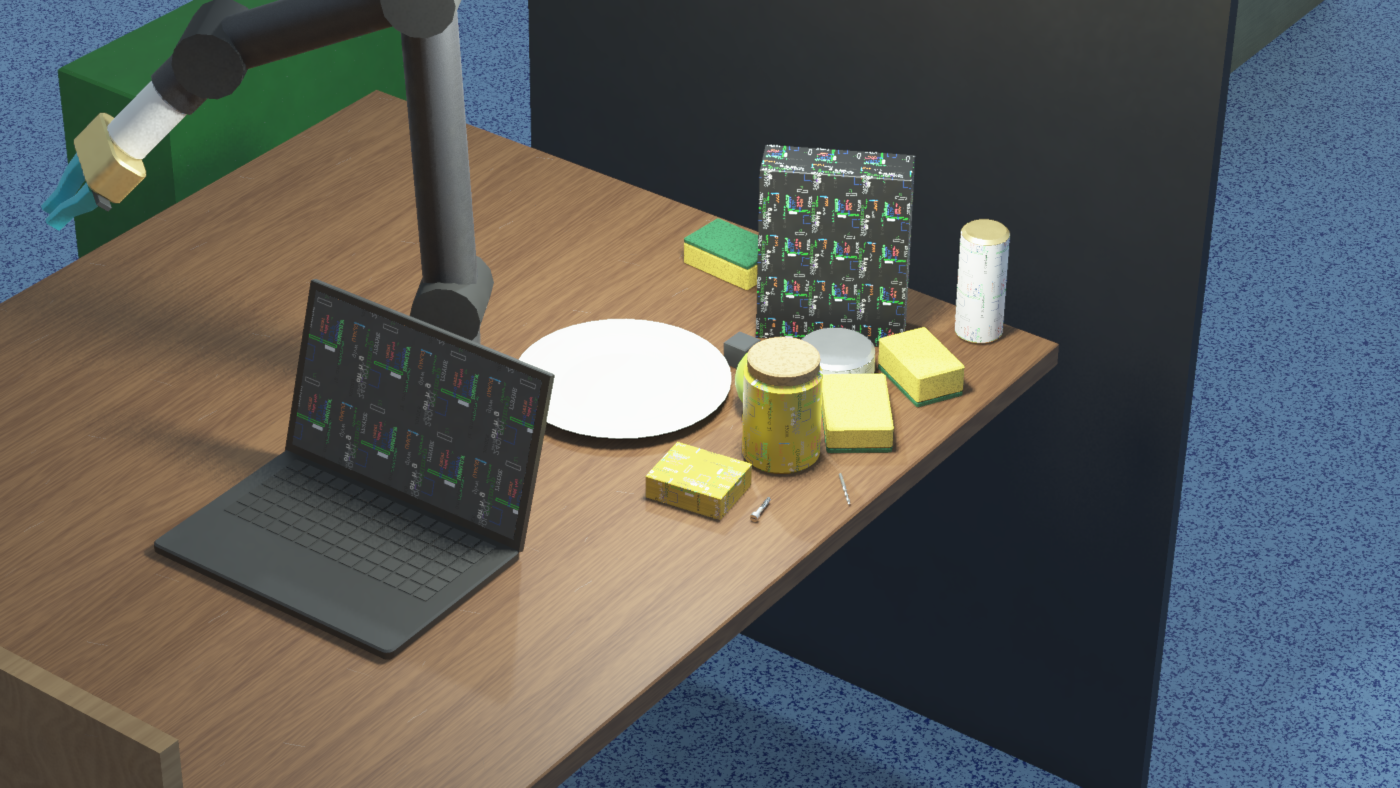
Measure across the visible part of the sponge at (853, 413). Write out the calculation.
Physical span ≈ 7.2 cm
Opposite edges: (822, 413), (890, 413)
Span in the image = 890 - 822 = 68 px
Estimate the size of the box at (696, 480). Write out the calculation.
Physical span ≈ 9.5 cm
Opposite edges: (654, 467), (742, 494)
Span in the image = √((742 - 654)² + (494 - 467)²) = 92 px
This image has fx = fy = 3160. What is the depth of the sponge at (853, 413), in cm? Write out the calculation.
Distance = focal length · physical span / span in the image = 3160 · 7.2 / 68 = 334.6 cm
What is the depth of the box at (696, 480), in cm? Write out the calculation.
Distance = focal length · physical span / span in the image = 3160 · 9.5 / 92 = 326.3 cm
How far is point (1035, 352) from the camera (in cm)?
349.7
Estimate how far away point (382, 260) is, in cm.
364.7
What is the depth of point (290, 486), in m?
3.242
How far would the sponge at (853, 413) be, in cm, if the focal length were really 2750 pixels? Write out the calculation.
Distance = focal length · physical span / span in the image = 2750 · 7.2 / 68 = 291.2 cm
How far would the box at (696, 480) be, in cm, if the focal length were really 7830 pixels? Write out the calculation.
Distance = focal length · physical span / span in the image = 7830 · 9.5 / 92 = 808.5 cm
